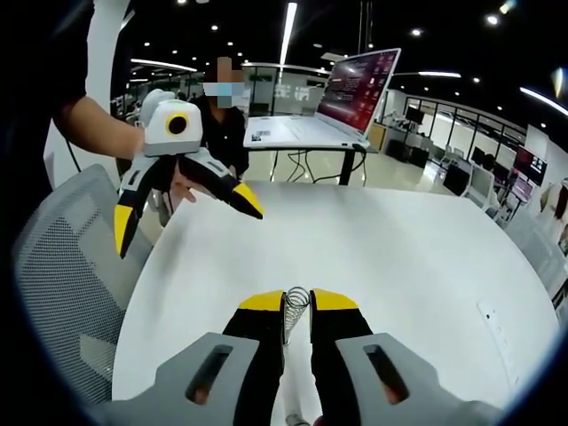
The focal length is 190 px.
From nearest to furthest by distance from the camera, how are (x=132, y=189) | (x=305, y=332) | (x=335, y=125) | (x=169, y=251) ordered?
(x=132, y=189), (x=305, y=332), (x=169, y=251), (x=335, y=125)

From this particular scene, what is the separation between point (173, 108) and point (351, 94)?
0.416m

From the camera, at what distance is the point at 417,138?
4.074 meters

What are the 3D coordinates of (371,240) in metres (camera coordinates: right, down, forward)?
(0.153, 0.058, 0.338)

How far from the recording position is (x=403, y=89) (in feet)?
14.036

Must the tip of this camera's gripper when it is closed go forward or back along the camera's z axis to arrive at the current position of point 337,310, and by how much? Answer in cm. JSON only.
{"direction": "back", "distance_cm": 4.3}

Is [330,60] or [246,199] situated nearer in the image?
[246,199]

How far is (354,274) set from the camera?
0.872 ft

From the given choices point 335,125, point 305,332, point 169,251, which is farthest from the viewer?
point 335,125

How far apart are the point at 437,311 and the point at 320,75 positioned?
5.908m

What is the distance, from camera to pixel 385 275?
0.872 feet

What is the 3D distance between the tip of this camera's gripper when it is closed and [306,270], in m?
0.146

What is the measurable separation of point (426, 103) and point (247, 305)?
266.63 inches

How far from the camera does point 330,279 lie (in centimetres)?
25.7

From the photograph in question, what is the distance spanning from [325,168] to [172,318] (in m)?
2.864

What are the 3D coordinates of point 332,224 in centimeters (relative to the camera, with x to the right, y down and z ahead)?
(8.1, 3.0, 37.0)

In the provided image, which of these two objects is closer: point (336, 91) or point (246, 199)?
point (246, 199)

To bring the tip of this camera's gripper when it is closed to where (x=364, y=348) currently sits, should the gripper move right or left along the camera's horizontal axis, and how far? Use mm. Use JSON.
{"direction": "right", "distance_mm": 22}

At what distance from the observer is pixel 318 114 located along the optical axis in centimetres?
58.5

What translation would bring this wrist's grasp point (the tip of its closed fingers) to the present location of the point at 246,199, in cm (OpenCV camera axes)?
(-5.7, -7.4, 8.9)

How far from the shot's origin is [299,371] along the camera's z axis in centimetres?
14.3

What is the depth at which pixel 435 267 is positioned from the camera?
10.95 inches

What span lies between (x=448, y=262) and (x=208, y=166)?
47.7cm

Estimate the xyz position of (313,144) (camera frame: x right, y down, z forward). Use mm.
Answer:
(42, -127, 346)

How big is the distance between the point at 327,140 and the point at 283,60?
18.684 feet

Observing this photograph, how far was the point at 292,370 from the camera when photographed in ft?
0.471
